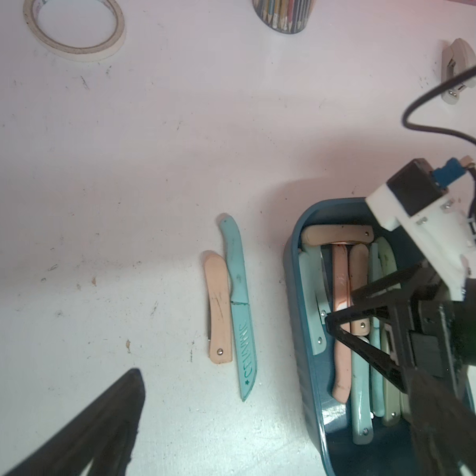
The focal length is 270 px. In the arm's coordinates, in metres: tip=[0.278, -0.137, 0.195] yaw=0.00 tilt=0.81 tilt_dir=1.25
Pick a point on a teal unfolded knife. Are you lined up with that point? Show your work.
Teal unfolded knife: at (238, 304)
Spot straight below the gripper: (216, 344)
Gap right in the picture ≈ 0.020 m
Gap up in the picture ≈ 0.034 m
Picture right, in the arm's axes = (cos(yaw), sin(yaw)) = (cos(0.00), sin(0.00)) = (1.000, 0.000)
Picture up, in the arm's axes = (-sin(yaw), cos(yaw)) = (0.000, 1.000)
Move = gap right × picture right + gap up × picture up = 0.020 × (1.000, 0.000) + 0.034 × (0.000, 1.000) = (0.020, 0.034) m
Goal = tip + move = (0.278, -0.137) + (0.020, 0.034) = (0.298, -0.103) m
Length of the move = √(0.020² + 0.034²) = 0.039 m
Lined up (within 0.02 m)? 0.039 ≥ 0.02, so no
